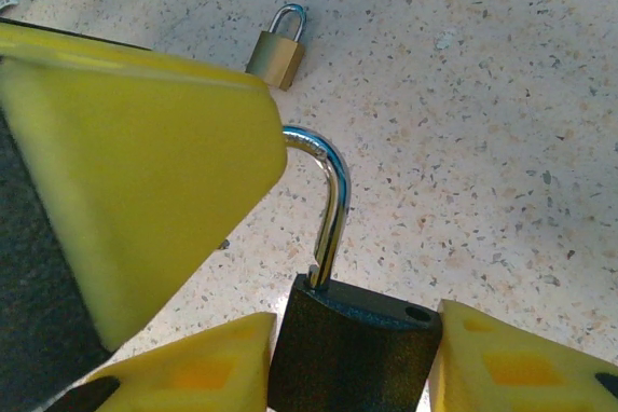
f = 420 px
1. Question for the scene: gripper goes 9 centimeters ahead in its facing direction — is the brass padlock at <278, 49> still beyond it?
yep
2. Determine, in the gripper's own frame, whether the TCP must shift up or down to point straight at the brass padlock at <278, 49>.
up
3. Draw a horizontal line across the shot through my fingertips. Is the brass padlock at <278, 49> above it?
yep
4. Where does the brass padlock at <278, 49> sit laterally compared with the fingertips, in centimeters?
left by 3.5
